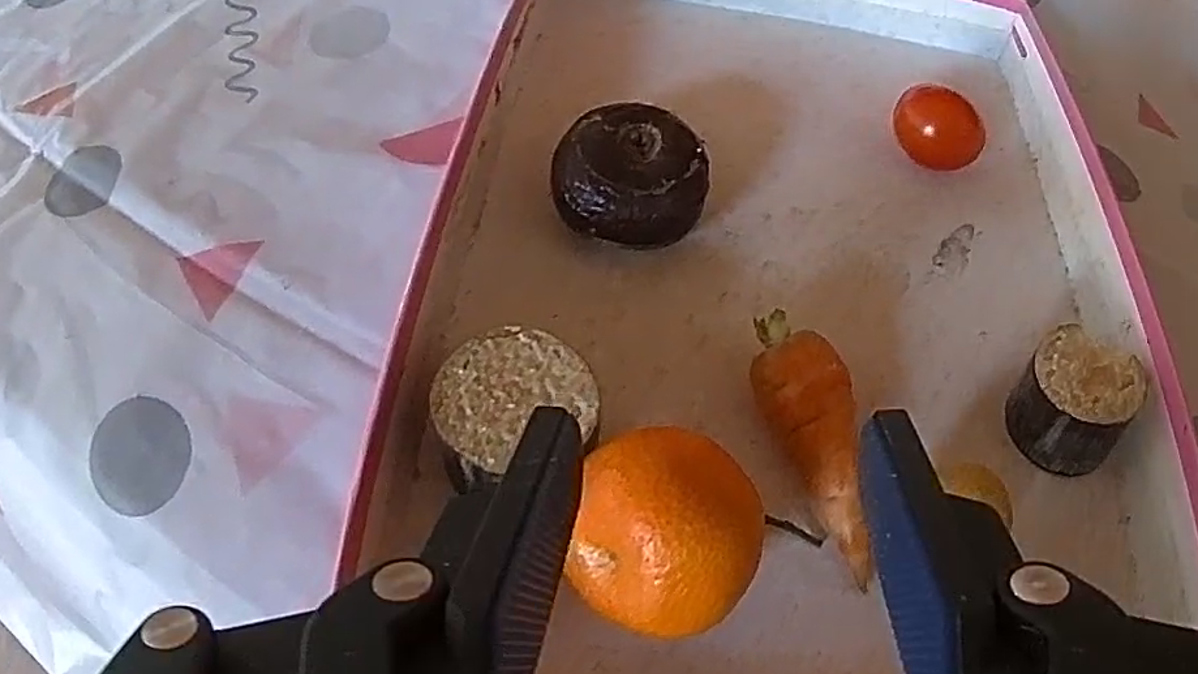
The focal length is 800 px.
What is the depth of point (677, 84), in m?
0.267
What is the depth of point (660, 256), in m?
0.218
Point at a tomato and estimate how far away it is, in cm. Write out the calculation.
Location: (935, 124)
Edges: (903, 93), (971, 162)
Span in pixels = √((971 - 903)² + (162 - 93)²) = 97 px
Physical span ≈ 3.1 cm
Depth = focal length · physical span / span in pixels = 800 · 3.1 / 97 = 25.6 cm
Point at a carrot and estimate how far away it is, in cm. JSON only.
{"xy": [798, 377], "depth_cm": 18.0}
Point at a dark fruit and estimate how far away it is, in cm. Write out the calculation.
Location: (631, 164)
Edges: (550, 175), (708, 175)
Span in pixels = 708 - 550 = 158 px
Physical span ≈ 4.1 cm
Depth = focal length · physical span / span in pixels = 800 · 4.1 / 158 = 20.8 cm
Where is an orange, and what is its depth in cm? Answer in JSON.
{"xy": [668, 536], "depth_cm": 13.5}
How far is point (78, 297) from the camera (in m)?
0.172
